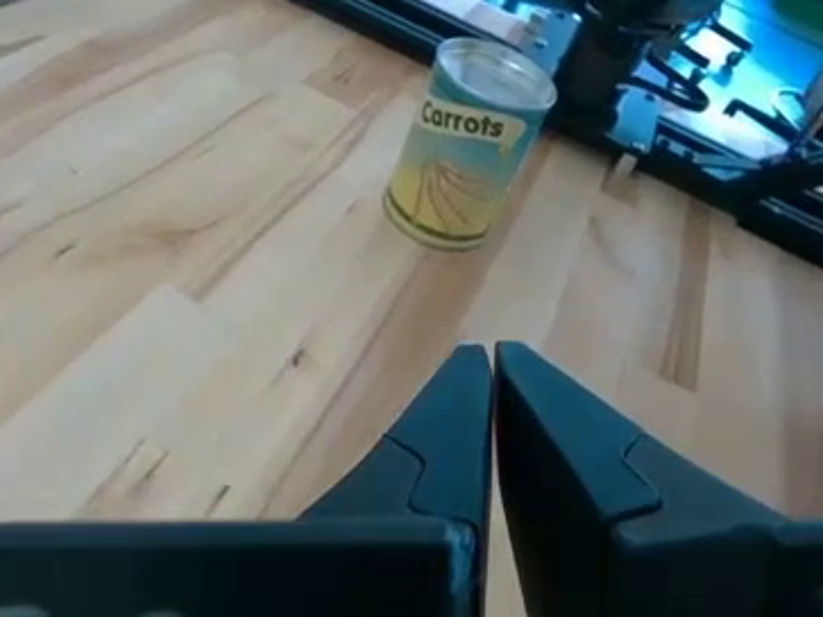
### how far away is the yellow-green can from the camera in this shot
14.5 in

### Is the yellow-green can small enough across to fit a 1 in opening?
No

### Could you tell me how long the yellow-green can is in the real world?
4.7 in

